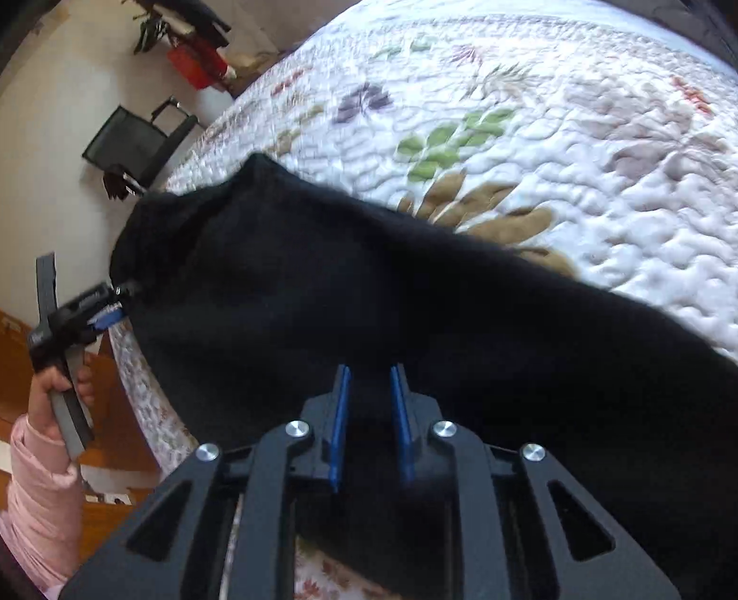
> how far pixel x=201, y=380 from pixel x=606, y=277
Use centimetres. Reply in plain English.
Just about 26.1 centimeters.
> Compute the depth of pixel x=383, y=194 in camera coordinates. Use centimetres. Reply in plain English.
18.3 centimeters.
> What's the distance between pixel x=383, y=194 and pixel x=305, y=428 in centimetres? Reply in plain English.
I get 15.3 centimeters.
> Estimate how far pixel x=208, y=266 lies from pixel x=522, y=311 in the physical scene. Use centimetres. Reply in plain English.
Around 23.5 centimeters, point to point.
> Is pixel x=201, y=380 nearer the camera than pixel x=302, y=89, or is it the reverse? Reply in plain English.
Pixel x=201, y=380 is the nearer one.
